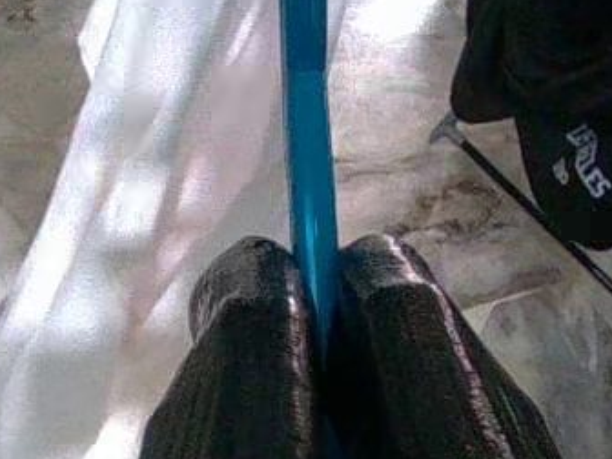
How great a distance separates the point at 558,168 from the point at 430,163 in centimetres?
48.3

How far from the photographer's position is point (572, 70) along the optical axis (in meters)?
0.751

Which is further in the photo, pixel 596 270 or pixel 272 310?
pixel 596 270

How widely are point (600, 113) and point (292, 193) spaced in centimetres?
70.1

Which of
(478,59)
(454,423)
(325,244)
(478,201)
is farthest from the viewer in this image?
(478,201)

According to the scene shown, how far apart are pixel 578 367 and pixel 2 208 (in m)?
0.846

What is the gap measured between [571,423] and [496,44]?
54.8cm

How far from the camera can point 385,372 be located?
68 millimetres

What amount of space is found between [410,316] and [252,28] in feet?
0.400

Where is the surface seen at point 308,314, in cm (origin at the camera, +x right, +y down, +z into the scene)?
(0.0, 0.9, 7.7)

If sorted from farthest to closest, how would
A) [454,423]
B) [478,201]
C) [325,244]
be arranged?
1. [478,201]
2. [325,244]
3. [454,423]

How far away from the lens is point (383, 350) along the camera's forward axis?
7.0cm

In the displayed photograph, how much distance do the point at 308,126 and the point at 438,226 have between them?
1.097m

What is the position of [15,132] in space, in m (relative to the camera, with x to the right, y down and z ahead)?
(-0.381, -0.127, 0.959)

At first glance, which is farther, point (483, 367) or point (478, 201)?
point (478, 201)

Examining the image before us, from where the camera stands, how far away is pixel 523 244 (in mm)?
1237

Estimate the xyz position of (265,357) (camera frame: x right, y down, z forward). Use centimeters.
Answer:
(-0.4, 1.2, 6.8)

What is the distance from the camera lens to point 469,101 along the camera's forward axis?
920mm

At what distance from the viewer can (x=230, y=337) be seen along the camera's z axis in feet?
0.233

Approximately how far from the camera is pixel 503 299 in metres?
1.148

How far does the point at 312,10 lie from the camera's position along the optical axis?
0.105 meters

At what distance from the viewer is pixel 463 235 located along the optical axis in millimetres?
1190
